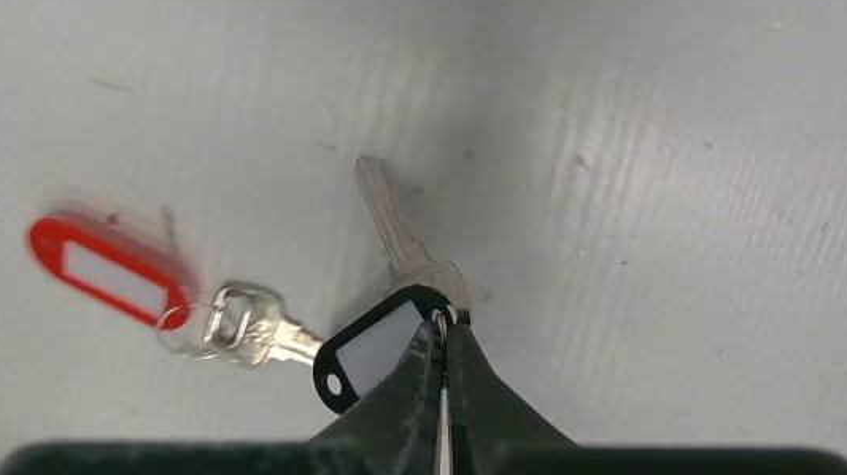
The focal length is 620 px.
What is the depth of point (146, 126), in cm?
16.4
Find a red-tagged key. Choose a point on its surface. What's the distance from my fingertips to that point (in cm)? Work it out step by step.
Where the fingertips would meet: pixel (446, 338), depth ≈ 14.9 cm
Red-tagged key: pixel (97, 259), depth ≈ 17.3 cm
Forward = object depth - fingertip depth = 17.3 - 14.9 = 2.4 cm
Right of the fingertips ≈ -9.9 cm
Down from the fingertips ≈ -1.9 cm
Straight-line distance = sqrt(forward^2 + right^2 + down^2) = sqrt(2.4^2 + (-9.9)^2 + (-1.9)^2) = 10.4 cm
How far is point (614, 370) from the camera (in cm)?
18.0
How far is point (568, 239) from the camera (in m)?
0.17
